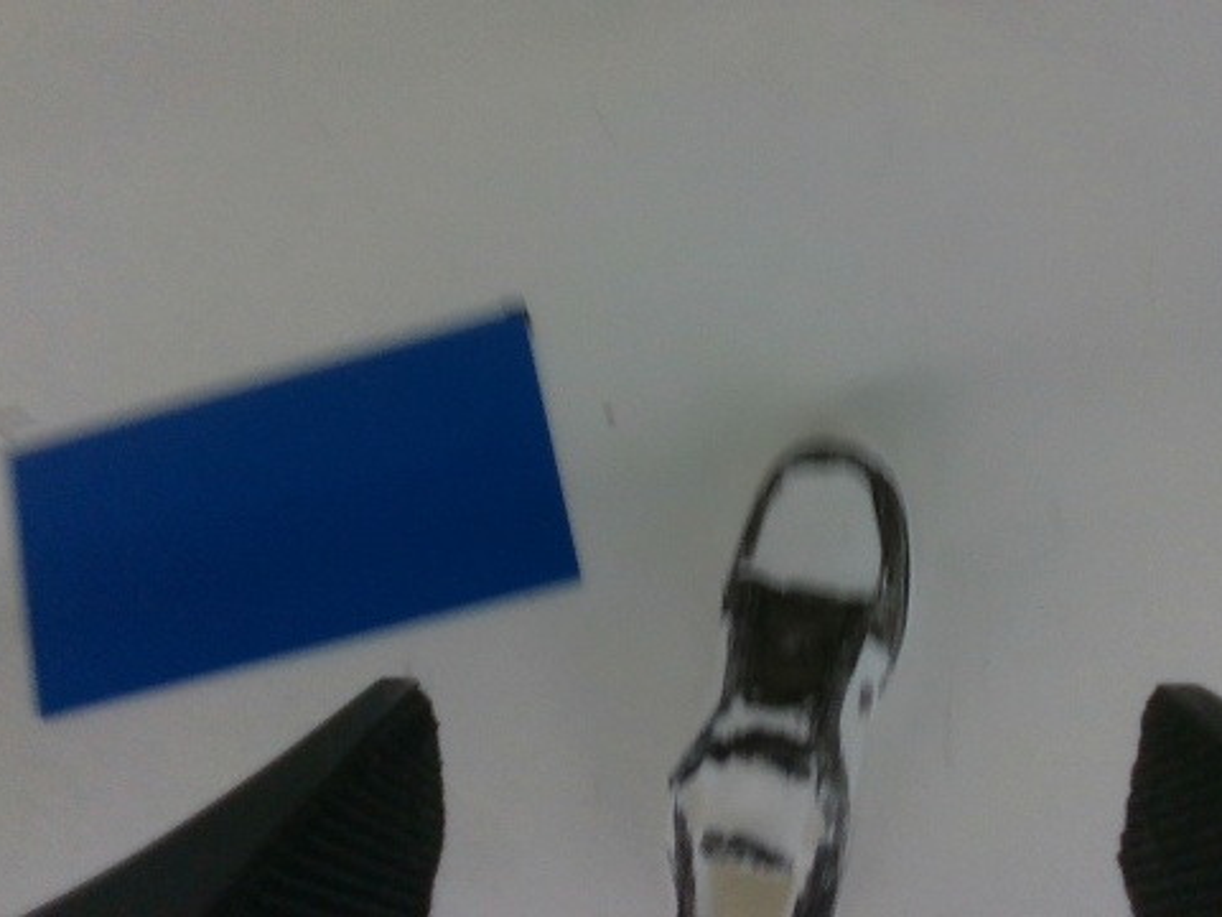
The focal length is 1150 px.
(1) Rotating the image by a full turn, which half holds the shoe at <795, 686>, left or right?
A. right B. left
Solution: A
(2) Looking at this photo's reflection in a mirror, which side of the picture is the shoe at <795, 686> on, right or left?
A. right B. left
Solution: B
